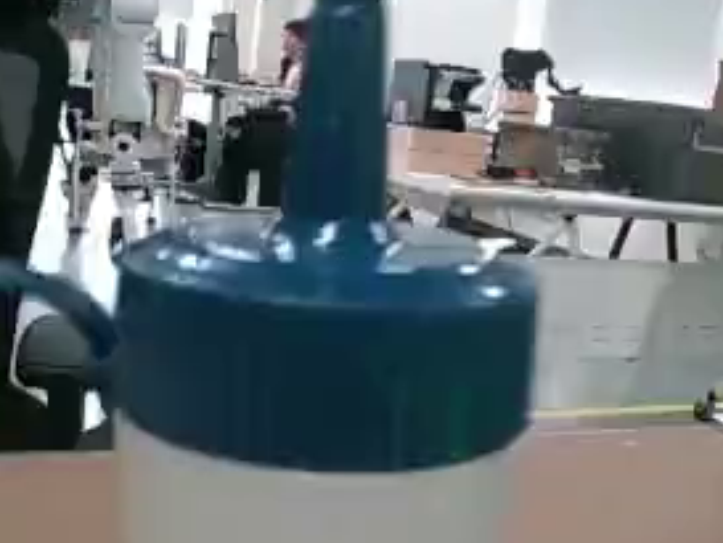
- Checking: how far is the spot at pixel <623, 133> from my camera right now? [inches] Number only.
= 98.3
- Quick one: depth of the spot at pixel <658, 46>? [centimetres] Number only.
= 497.7
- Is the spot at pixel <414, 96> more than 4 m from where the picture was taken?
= no
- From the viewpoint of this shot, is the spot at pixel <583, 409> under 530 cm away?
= yes
